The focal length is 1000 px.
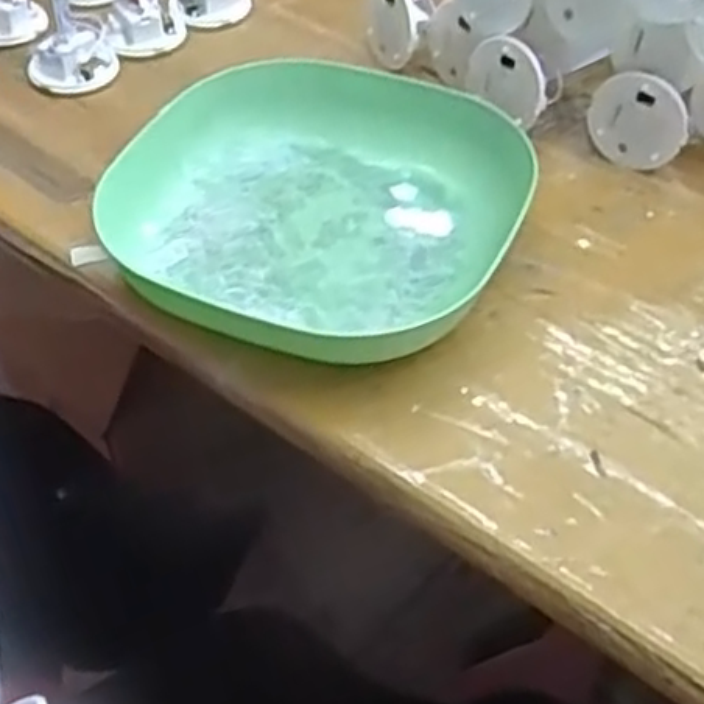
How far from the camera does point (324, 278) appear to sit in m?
0.360

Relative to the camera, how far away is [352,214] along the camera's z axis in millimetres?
386

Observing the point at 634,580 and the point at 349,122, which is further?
the point at 349,122

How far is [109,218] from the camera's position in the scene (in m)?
0.342

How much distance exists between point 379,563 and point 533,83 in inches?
34.51

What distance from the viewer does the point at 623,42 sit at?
40.0 cm

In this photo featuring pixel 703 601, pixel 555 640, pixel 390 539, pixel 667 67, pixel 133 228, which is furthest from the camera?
pixel 390 539

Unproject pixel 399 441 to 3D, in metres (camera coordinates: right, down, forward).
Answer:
(0.015, 0.028, 0.313)

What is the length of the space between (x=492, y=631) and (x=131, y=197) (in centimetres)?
76.3

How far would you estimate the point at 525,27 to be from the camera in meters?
0.416

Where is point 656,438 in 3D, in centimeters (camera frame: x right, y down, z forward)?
(9.6, 2.7, 31.6)

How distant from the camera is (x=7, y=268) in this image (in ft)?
3.978

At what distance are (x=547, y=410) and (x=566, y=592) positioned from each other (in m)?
0.065

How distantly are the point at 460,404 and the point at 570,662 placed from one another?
69.7 centimetres

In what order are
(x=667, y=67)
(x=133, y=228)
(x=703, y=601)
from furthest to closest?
(x=667, y=67) > (x=133, y=228) > (x=703, y=601)

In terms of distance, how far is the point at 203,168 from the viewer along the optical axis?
390 millimetres

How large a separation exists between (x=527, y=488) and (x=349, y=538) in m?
0.928

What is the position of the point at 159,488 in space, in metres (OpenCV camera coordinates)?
(-0.203, 0.143, 1.046)

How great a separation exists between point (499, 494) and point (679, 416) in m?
0.068

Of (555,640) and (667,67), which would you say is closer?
(667,67)

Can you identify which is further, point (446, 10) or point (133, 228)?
point (446, 10)

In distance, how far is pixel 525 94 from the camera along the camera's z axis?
0.410 m

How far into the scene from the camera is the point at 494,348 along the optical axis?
34.1cm
